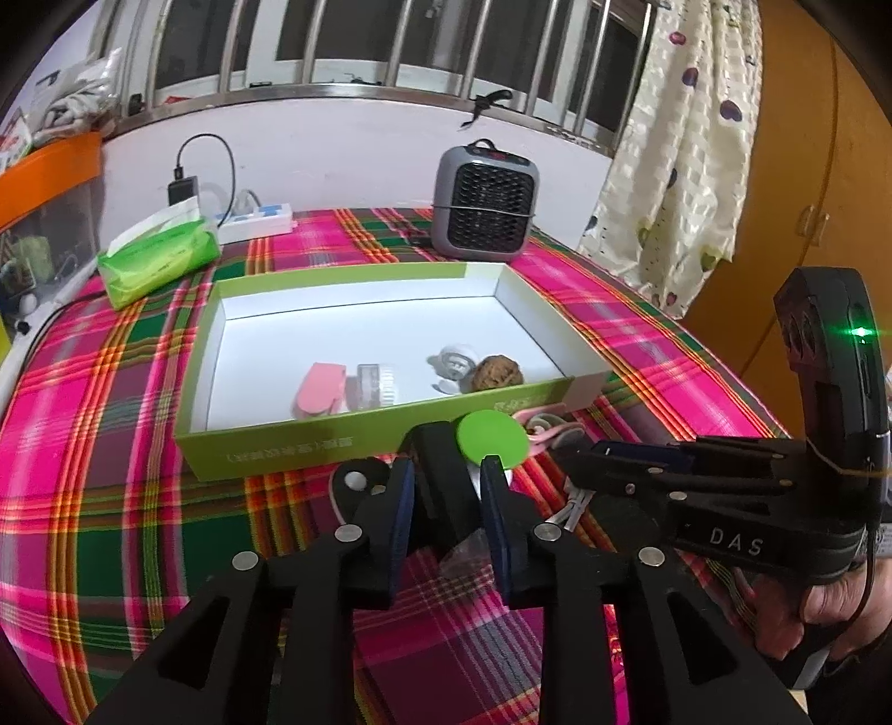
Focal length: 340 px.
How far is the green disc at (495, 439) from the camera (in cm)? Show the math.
True size ≈ 3.5 cm
Edges: (455, 432), (529, 445)
Apparent size = √((529 − 455)² + (445 − 432)²) = 75 px
Distance from the camera = focal length × true size / apparent size = 340 × 3.5 / 75 = 15.9 cm
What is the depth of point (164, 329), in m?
0.21
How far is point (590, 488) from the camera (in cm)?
14.6
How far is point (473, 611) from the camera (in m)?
0.12
